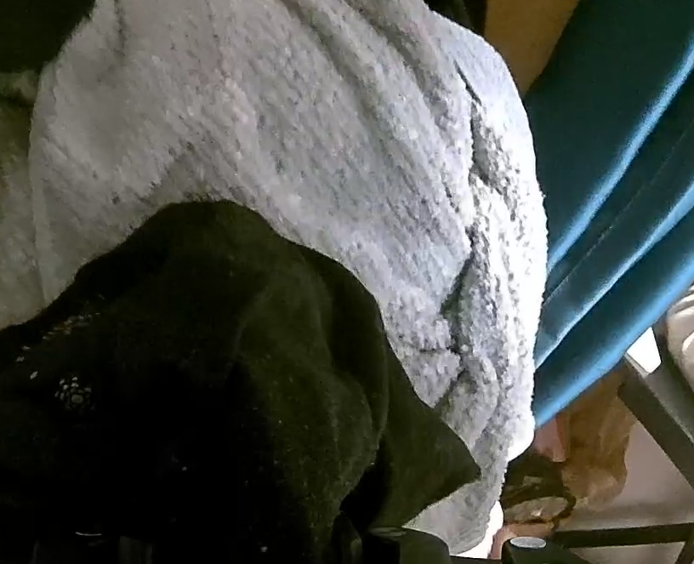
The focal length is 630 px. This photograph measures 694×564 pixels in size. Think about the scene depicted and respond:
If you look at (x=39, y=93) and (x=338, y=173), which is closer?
(x=39, y=93)

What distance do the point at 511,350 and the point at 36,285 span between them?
0.797 feet

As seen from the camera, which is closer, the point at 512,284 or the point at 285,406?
the point at 285,406

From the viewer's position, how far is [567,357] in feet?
1.675

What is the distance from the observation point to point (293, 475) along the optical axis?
0.330 feet

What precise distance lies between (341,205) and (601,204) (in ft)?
0.786

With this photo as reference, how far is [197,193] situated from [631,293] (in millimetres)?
364

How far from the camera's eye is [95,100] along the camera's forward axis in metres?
0.223

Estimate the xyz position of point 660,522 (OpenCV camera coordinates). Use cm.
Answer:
(61.5, 42.9, 103.4)

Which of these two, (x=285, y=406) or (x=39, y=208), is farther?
(x=39, y=208)

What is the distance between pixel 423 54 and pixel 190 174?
0.136 metres

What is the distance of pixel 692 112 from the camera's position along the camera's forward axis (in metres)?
0.362

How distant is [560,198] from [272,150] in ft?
0.838

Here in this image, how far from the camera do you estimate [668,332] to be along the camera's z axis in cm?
57.2

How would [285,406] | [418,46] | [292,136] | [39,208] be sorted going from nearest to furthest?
[285,406], [39,208], [292,136], [418,46]

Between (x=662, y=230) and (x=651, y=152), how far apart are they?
5.5 centimetres

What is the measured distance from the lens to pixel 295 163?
256 mm

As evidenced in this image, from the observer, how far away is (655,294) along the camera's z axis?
0.453 m

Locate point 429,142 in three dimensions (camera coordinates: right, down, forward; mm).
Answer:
(40, -66, 296)

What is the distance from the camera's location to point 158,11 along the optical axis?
24.3cm

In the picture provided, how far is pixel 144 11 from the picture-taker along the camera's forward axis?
24.2cm

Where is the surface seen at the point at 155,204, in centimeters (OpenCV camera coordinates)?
(-7.0, -2.9, 22.4)

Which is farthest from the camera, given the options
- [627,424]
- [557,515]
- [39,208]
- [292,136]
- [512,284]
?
[627,424]
